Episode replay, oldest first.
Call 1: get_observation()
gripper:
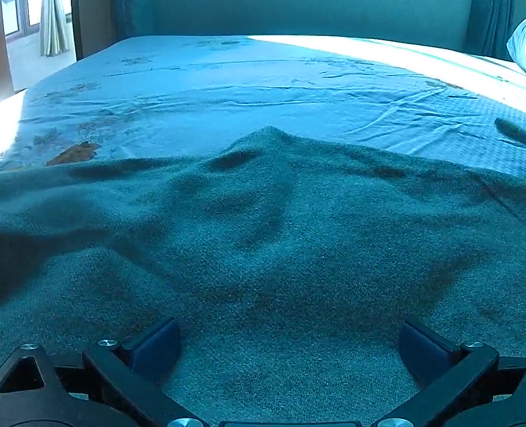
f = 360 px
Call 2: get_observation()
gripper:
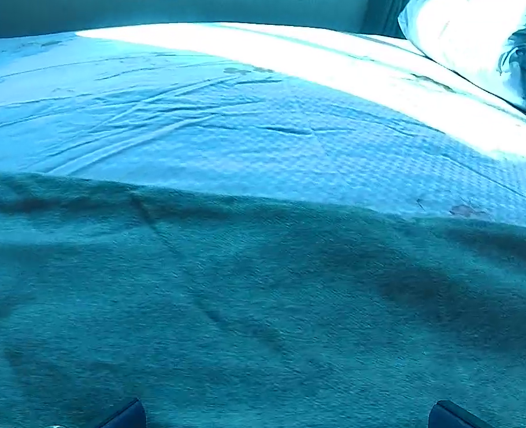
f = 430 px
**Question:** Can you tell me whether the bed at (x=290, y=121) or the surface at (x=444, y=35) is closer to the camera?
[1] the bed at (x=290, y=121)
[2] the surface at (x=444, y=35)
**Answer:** [1] the bed at (x=290, y=121)

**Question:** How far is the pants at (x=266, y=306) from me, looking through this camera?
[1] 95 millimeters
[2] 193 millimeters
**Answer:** [2] 193 millimeters

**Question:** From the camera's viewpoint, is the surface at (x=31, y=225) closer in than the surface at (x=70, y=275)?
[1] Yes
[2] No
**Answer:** [2] No

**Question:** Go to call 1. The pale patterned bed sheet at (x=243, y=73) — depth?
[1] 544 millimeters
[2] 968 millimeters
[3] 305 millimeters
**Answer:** [1] 544 millimeters

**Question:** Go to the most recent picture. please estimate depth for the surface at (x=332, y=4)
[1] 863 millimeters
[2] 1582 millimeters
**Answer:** [2] 1582 millimeters

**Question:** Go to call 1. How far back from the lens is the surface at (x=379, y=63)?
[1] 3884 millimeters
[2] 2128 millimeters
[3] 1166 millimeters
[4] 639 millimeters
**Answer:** [4] 639 millimeters

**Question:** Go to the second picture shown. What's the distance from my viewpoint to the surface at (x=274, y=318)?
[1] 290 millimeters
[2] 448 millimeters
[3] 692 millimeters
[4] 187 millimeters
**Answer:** [4] 187 millimeters

